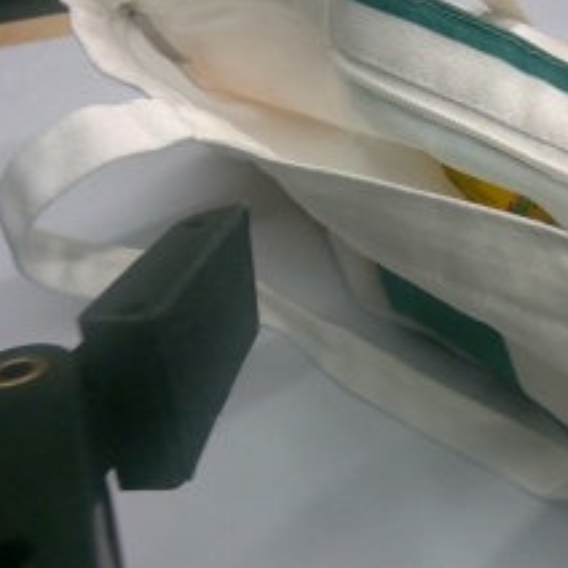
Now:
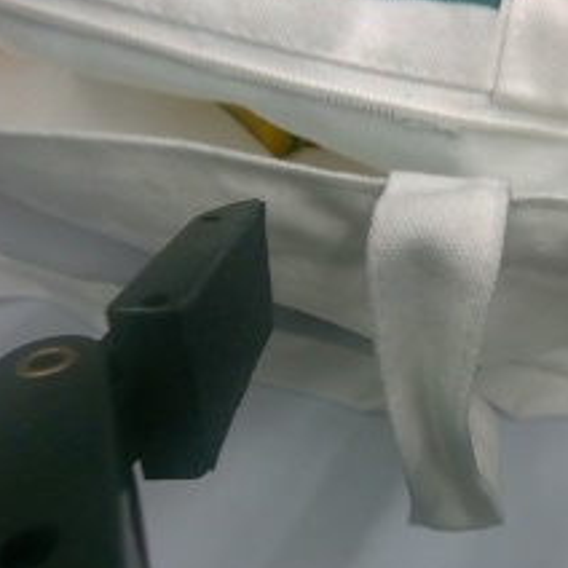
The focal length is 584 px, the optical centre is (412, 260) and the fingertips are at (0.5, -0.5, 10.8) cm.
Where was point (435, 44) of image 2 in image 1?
out of view
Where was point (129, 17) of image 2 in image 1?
[496, 126]
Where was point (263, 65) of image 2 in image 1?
out of view
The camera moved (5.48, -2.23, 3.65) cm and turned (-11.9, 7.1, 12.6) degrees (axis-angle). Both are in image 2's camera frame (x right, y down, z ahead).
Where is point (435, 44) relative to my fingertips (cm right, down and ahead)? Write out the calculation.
Same point in image 1: out of view, so can't triangulate
Depth ≈ 14.4 cm
Right of the camera = (x - centre x) · depth / focal length = (435 - 412) · 14.4 / 584 = 0.6 cm
Down from the camera = (y - centre y) · depth / focal length = (44 - 260) · 14.4 / 584 = -5.3 cm
Offset = (right, down, depth) - fingertips = (0.6, -5.3, 14.4) - (0.5, -0.5, 10.8) = (0.1, -4.8, 3.6) cm
Between the fingers? no
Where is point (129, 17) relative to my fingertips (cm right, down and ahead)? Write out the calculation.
Same point in image 1: (496, 126)
Lens distortion: small
Without the rotation = (496, 126) rotated by (11.9, -7.1, -12.6) degrees = (380, -16)
Shift in x = 380 - 129 = 251 px
Pixels from centre = 380 - 412 = -32 px
Depth = (focal length · move right - pixels from centre · move ahead) / shift = (584 · 5.48 - (-32) · 3.65) / 251 = (3200.32 - (-116.8)) / 251 = 3317.12 / 251 = 13.2 cm
Right of the camera = (x - centre x) · depth / focal length = (129 - 412) · 13.2 / 584 = -6.4 cm
Down from the camera = (y - centre y) · depth / focal length = (17 - 260) · 13.2 / 584 = -5.5 cm
Offset = (right, down, depth) - fingertips = (-6.4, -5.5, 13.2) - (0.5, -0.5, 10.8) = (-6.9, -5.0, 2.4) cm
Between the fingers? no
